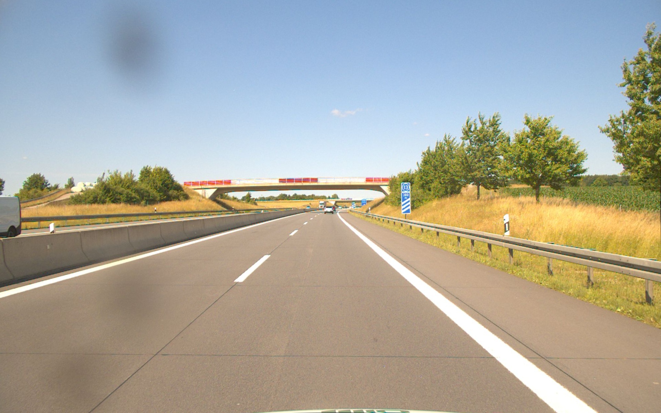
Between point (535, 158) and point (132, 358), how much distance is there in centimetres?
3201

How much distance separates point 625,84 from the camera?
22.9m

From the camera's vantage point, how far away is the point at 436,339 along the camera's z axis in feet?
20.9

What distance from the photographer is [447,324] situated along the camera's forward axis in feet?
23.9

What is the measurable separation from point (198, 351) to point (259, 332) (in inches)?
39.9

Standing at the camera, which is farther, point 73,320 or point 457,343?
point 73,320

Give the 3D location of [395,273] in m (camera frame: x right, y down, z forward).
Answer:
(1.36, 1.53, 12.65)

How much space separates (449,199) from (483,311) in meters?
47.9

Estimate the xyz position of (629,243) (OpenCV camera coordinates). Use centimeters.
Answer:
(911, 120, 1724)

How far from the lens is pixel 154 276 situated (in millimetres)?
11904

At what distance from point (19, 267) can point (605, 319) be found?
10823 millimetres

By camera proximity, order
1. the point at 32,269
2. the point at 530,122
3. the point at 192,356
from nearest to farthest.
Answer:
1. the point at 192,356
2. the point at 32,269
3. the point at 530,122

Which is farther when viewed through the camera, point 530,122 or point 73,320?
point 530,122

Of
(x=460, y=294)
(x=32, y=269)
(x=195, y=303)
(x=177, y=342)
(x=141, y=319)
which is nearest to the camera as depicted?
(x=177, y=342)

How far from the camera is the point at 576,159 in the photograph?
111 ft

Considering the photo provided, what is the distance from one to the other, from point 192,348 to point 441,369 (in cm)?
261

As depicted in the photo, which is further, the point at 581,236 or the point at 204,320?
the point at 581,236

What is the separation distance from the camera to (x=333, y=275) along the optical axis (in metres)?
12.4

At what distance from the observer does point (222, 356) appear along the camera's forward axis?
18.5 ft

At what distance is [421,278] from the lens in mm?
11740

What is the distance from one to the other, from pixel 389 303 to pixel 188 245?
44.4ft

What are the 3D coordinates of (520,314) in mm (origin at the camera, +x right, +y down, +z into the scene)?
(2635, 1506, 7922)

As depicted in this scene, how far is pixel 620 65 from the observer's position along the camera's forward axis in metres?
22.9
